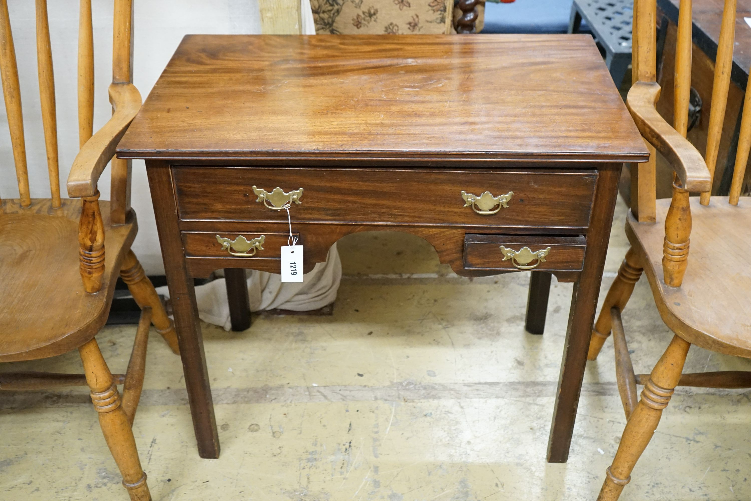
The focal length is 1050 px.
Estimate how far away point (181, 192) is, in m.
1.62
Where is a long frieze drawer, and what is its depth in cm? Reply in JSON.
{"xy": [388, 196], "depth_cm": 161.6}
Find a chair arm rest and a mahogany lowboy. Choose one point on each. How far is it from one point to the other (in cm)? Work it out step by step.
Chair arm rest: at (104, 142), depth ~ 162.1 cm
Mahogany lowboy: at (388, 167), depth ~ 158.9 cm
Difference across the image ~ 44.1 cm
Depth difference = 162.1 - 158.9 = 3.2 cm
Straight-line distance = sqrt(difference across the image**2 + depth difference**2) = sqrt(44.1**2 + 3.2**2) = 44.2 cm
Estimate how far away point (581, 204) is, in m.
1.59
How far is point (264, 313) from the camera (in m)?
2.29
